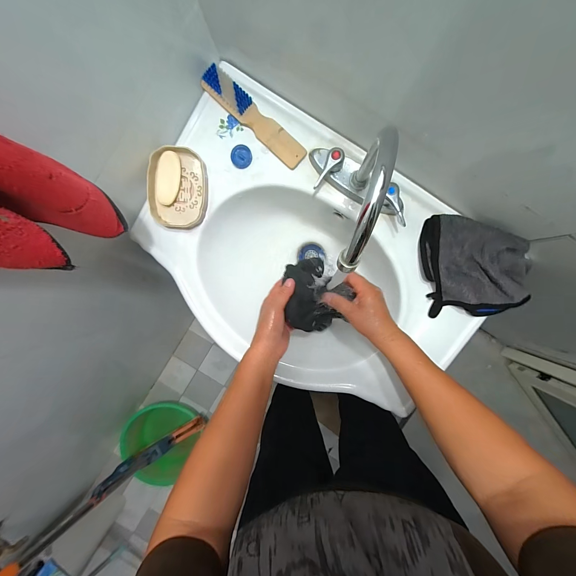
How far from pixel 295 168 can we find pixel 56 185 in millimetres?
334

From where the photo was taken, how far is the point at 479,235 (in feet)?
1.38

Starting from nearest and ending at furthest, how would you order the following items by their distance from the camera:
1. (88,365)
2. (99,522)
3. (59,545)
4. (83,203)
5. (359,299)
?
(83,203) → (359,299) → (88,365) → (59,545) → (99,522)

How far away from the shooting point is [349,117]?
446mm

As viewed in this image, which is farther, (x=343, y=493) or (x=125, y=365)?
(x=125, y=365)

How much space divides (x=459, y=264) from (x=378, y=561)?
1.290 ft

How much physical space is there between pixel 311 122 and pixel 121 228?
0.35 meters

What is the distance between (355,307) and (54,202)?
0.38 metres

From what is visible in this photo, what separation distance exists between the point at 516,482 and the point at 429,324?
0.802 ft

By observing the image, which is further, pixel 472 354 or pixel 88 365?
pixel 472 354

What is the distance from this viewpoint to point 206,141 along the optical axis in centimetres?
48.0

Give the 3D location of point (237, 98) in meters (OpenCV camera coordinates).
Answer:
(-0.082, -0.312, 0.444)

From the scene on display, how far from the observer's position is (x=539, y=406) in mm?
1124

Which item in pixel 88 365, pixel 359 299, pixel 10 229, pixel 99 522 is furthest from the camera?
pixel 99 522

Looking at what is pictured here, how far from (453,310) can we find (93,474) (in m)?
1.60

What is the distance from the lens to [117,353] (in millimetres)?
1066

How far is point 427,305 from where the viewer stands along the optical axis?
0.47 meters

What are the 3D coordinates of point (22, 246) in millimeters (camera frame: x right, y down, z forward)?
(-232, -36, 236)

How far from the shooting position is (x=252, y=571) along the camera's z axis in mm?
225

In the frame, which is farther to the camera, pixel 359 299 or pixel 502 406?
pixel 502 406

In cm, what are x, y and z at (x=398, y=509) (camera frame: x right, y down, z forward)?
(10.9, 21.8, 26.5)

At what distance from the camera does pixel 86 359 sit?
0.92 meters

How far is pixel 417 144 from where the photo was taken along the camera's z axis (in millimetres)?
430
